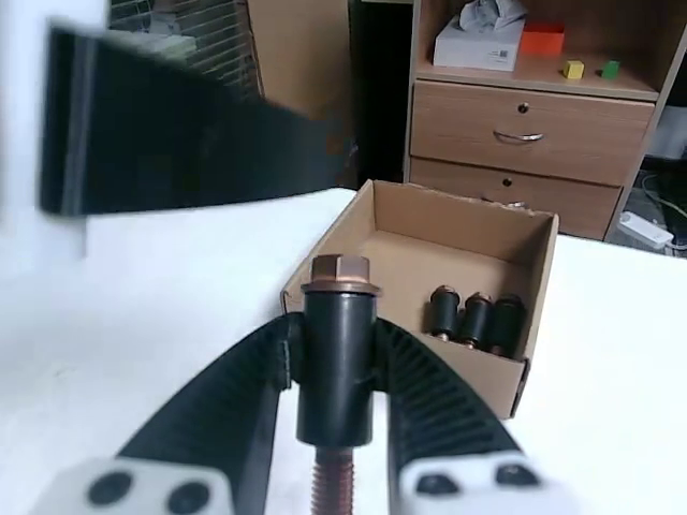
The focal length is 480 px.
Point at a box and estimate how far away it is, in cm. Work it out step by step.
Pixel: (487, 50)
Opposite edges: (436, 40), (517, 46)
Size in pixels = √((517 - 436)² + (46 - 40)²) = 81 px
True size ≈ 18.1 cm
Depth = focal length · true size / size in pixels = 480 · 18.1 / 81 = 107.3 cm
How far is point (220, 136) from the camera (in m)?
0.127
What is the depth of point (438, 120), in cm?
114.9
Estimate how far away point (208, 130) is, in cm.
12.4
